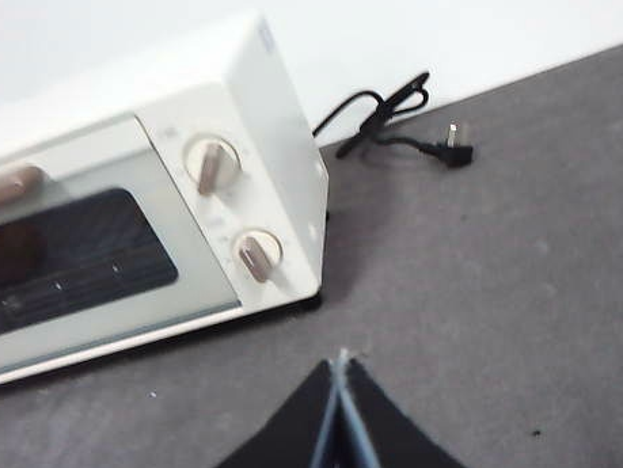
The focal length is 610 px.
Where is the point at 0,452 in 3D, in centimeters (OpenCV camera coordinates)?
(-24.3, 17.2, 48.9)

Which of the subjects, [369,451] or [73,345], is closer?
[369,451]

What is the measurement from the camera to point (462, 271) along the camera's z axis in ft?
1.545

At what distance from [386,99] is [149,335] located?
399mm

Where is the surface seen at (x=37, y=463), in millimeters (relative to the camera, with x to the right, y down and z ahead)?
(-203, 171, 461)

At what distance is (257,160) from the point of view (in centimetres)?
41.4

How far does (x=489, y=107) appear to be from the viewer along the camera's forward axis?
716 mm

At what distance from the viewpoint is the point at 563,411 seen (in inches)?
13.06

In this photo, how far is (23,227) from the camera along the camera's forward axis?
455 millimetres

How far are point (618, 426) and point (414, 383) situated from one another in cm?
12.3

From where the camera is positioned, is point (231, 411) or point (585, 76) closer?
point (231, 411)

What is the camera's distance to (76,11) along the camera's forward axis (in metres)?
0.725

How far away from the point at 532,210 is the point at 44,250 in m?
0.387

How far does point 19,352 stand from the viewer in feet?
1.699

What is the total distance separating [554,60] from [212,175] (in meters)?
0.520

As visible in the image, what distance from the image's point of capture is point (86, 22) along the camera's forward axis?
731 mm

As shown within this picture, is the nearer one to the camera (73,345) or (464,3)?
(73,345)

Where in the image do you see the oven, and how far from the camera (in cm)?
(99,238), 45.6 cm
